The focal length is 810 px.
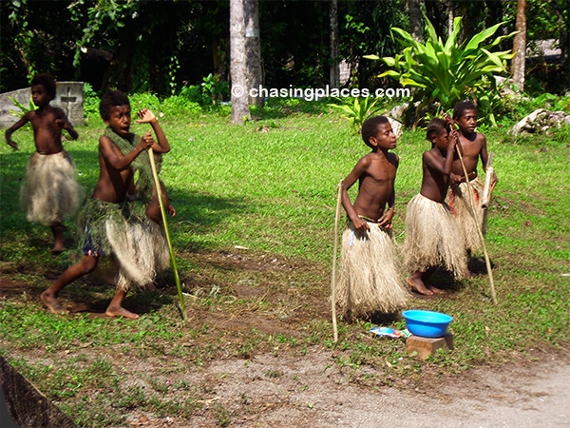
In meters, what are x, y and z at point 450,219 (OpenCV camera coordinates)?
(1.32, 0.04, 6.49)

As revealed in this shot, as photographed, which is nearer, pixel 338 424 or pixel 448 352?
pixel 338 424

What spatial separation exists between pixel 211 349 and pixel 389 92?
51.4 ft

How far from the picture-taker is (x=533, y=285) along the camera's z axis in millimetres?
6715

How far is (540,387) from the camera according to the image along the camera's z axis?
470 cm

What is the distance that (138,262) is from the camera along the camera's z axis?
5.30 meters

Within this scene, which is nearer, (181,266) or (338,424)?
(338,424)

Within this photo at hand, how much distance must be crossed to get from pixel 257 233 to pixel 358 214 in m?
2.53

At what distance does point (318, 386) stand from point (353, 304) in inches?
41.2

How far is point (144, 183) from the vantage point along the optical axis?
5527mm

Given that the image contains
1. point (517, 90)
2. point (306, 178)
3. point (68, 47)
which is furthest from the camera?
point (68, 47)

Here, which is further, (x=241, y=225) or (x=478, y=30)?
(x=478, y=30)

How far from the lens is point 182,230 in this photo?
312 inches

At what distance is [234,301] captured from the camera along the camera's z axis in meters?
5.89

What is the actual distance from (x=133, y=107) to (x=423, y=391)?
14.0 metres

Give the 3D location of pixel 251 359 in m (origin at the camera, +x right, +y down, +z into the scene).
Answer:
(-0.20, 0.86, 4.82)

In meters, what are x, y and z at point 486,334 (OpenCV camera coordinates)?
(1.36, 0.81, 5.46)

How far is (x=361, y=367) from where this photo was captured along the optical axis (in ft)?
15.7

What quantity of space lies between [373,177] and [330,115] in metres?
10.9

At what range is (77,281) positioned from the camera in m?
6.32

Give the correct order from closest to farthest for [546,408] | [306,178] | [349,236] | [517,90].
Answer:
1. [546,408]
2. [349,236]
3. [306,178]
4. [517,90]

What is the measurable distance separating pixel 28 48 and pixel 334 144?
9.23 metres

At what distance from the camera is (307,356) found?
4.92 metres
